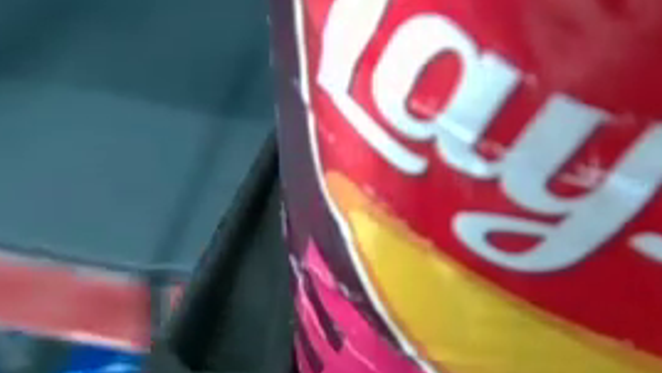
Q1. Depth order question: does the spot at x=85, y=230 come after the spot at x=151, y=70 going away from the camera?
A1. No

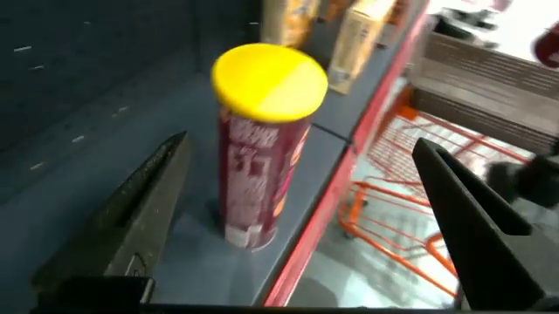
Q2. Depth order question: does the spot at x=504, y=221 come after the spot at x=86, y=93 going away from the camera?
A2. No

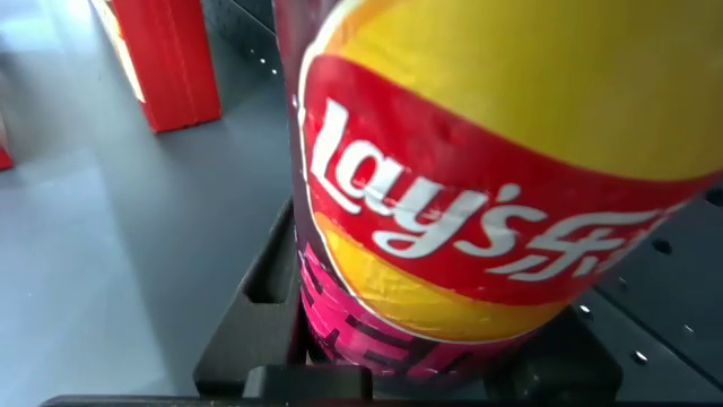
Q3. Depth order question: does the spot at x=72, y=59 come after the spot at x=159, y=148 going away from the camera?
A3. Yes

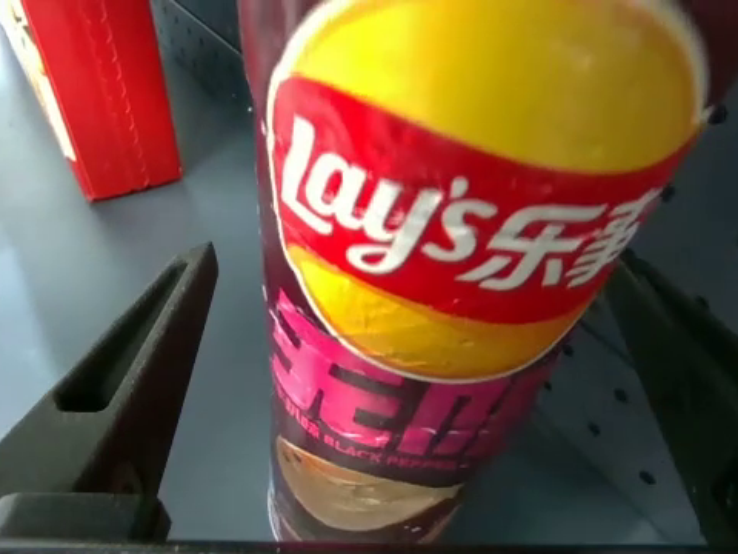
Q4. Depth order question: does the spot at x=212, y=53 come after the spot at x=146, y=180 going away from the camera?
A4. Yes

